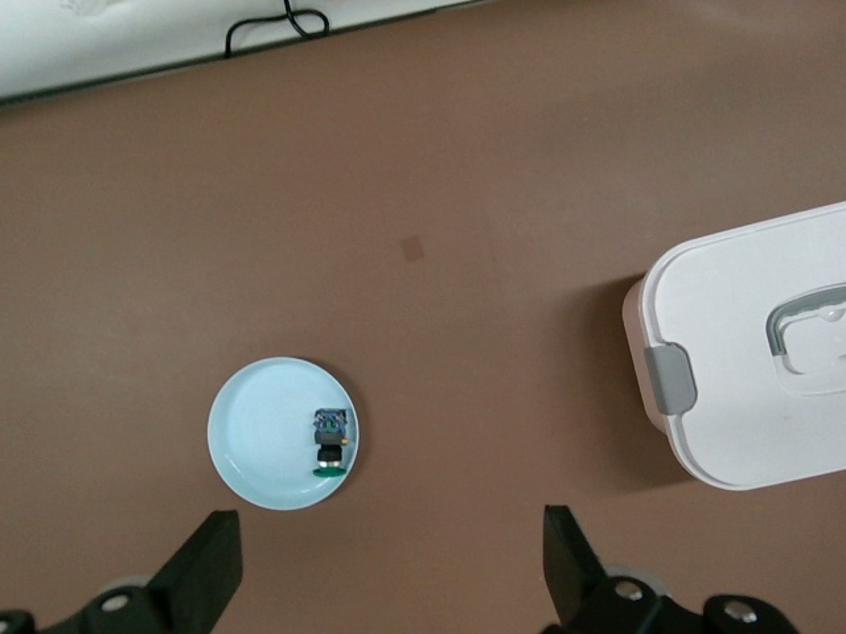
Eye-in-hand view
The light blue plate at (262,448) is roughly 184 mm across.
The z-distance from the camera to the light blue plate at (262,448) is 636 mm.
